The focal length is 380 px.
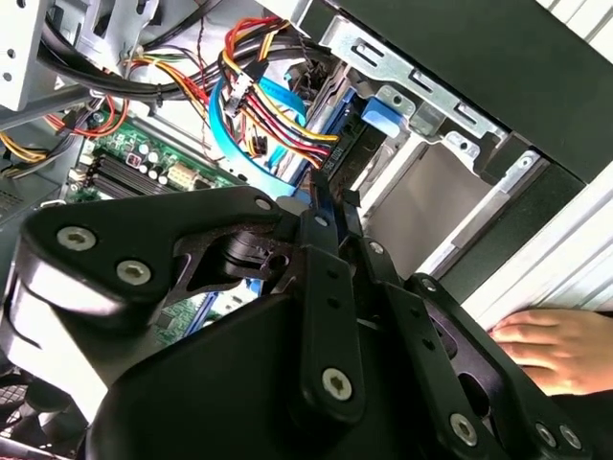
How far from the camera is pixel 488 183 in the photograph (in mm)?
159

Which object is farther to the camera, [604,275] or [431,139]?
[604,275]

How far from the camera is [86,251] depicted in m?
0.07

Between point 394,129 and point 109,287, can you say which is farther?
point 394,129

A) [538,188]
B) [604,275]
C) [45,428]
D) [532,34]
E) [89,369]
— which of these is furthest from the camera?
[604,275]

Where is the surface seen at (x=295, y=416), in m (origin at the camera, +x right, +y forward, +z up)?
(-0.002, 0.062, -0.031)

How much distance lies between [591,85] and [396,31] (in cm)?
7.4

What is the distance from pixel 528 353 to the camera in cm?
36.8

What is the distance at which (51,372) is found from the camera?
73 mm

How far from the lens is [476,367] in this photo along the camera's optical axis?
99mm

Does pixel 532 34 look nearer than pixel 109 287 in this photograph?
No

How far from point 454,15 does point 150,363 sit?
138 millimetres

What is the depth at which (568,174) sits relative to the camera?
151 millimetres

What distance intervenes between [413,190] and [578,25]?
6.70 inches

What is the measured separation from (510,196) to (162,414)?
157mm

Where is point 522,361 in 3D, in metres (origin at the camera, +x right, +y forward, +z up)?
(0.216, 0.372, -0.133)

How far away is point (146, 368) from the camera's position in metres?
0.06

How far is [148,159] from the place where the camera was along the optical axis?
12.66 inches

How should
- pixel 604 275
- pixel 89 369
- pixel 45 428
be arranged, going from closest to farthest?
pixel 89 369
pixel 45 428
pixel 604 275

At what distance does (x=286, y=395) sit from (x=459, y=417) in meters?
0.03

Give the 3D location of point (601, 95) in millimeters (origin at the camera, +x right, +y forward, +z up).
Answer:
(108, 137, 48)

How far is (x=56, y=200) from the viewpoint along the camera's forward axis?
335mm
